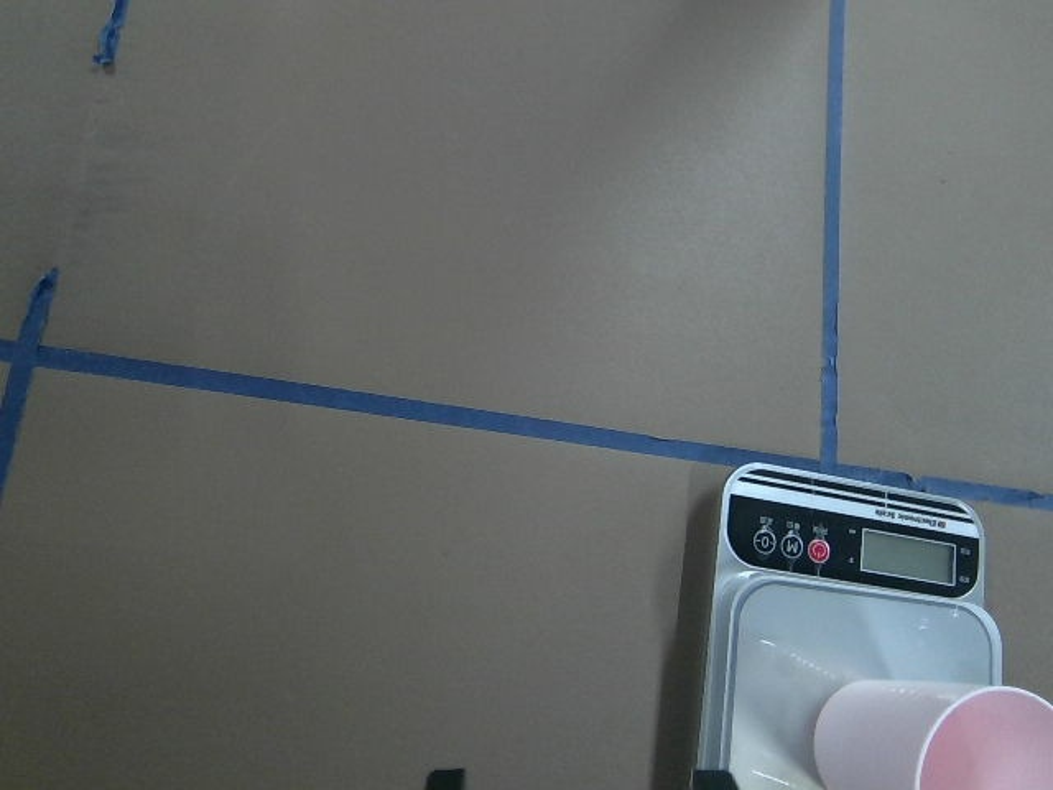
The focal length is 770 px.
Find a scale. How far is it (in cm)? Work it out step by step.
Pixel: (849, 580)
Edges: (709, 622), (1001, 650)
Span in pixels = √((1001 − 709)² + (650 − 622)²) = 293 px
Real span ≈ 14.8 cm
Distance = focal length × real span / span in pixels = 770 × 14.8 / 293 = 38.9 cm
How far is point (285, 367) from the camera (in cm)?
36.9
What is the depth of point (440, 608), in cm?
36.2
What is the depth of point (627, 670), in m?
0.373
